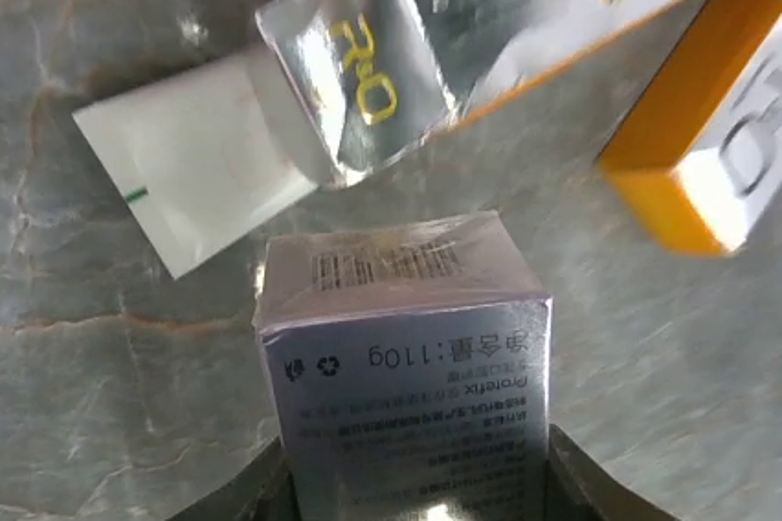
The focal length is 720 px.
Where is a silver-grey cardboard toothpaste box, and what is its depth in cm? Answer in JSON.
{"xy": [402, 336], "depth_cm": 10.4}
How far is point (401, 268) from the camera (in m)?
0.12
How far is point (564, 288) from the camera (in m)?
0.28
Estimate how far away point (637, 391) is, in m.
0.31
